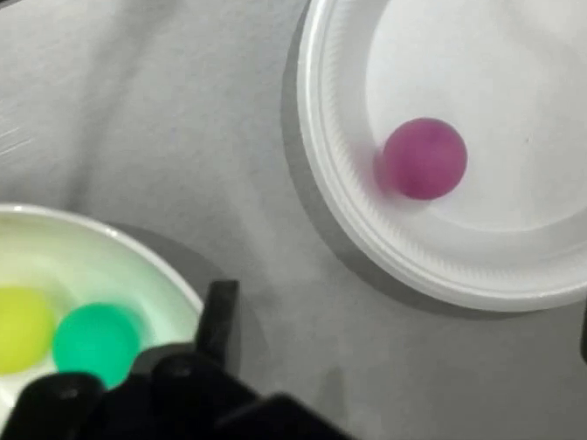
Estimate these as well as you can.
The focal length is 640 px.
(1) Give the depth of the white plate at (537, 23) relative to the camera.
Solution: 31.4 centimeters
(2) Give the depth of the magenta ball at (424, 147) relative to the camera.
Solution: 28.7 centimeters
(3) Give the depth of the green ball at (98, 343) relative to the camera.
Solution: 28.6 centimeters
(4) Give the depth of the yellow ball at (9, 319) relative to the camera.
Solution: 28.8 centimeters
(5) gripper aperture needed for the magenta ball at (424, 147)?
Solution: 3.8 centimeters
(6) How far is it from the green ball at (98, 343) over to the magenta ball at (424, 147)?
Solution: 17.1 centimeters
